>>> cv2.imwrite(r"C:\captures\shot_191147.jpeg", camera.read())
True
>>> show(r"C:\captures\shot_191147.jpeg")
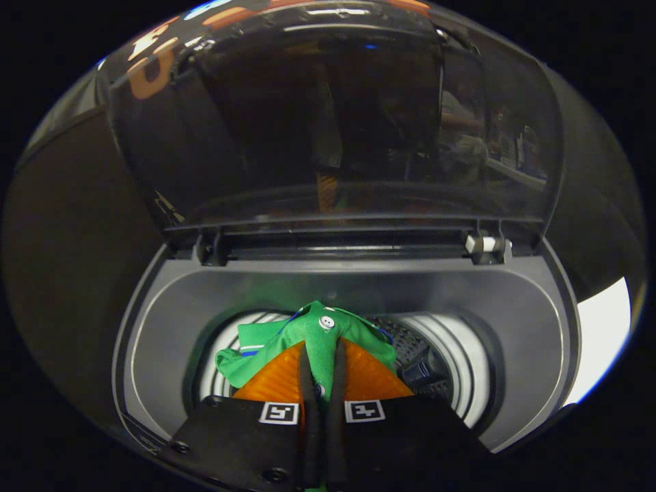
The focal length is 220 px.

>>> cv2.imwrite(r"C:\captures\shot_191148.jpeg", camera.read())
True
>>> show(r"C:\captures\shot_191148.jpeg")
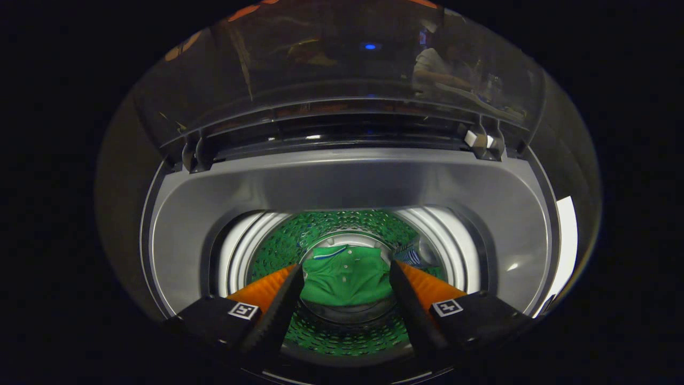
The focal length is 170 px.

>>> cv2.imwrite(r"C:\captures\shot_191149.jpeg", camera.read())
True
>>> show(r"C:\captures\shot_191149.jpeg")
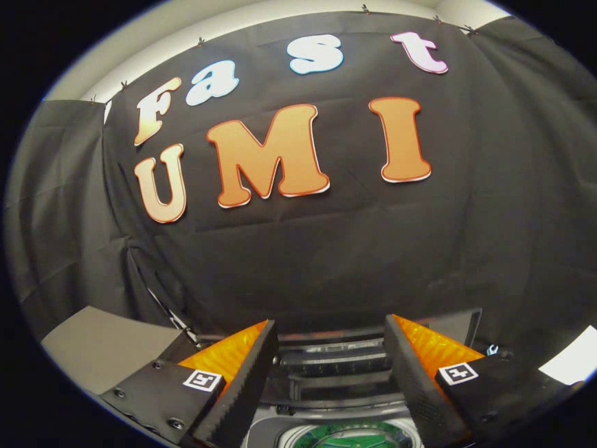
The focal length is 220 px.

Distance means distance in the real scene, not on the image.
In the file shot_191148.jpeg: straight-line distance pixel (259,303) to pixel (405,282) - 102 millimetres
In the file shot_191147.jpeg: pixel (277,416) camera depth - 53 millimetres
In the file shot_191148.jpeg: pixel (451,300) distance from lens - 69 millimetres
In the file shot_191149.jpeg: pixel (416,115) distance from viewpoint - 552 millimetres
